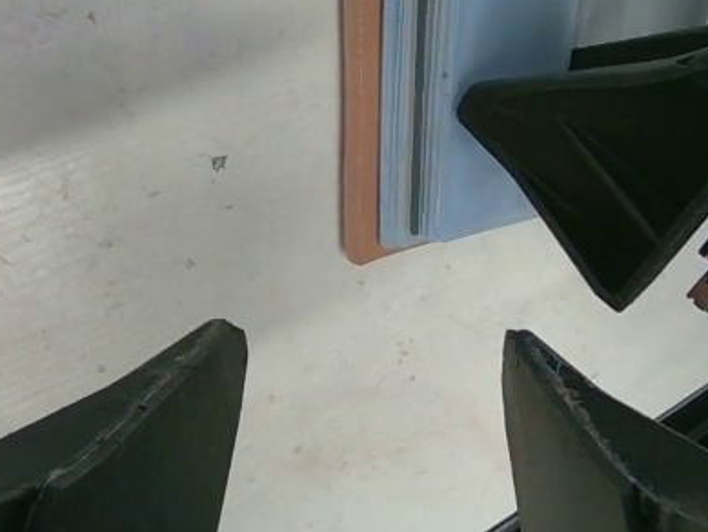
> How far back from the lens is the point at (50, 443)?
9.0 cm
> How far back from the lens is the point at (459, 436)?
33.5 cm
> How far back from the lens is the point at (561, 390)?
10.6 cm
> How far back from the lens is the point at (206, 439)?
12.6 cm
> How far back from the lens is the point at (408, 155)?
24.7 cm
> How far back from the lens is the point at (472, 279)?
30.1 cm
